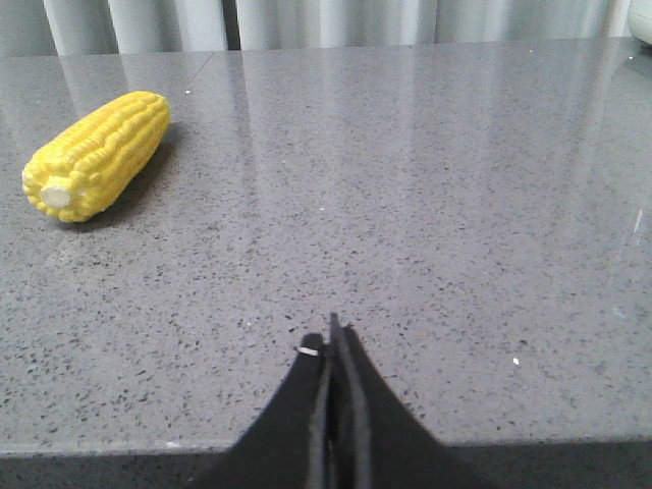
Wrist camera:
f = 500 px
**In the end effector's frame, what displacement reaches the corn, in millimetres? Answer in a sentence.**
To bring the fingertips to the corn, the gripper must move 136 mm to the left, 5 mm up and 170 mm forward.

